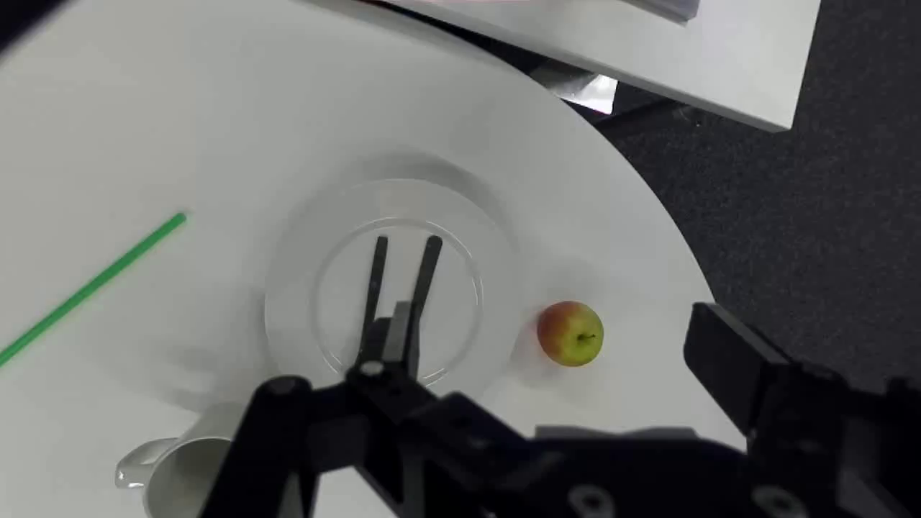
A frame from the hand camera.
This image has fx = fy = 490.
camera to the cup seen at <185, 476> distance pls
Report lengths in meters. roughly 0.413 m
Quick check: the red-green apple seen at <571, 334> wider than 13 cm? no
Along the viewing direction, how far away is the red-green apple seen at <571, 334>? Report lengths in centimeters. roughly 49.9 cm
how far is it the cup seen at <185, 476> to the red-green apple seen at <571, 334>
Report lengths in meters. roughly 0.370 m
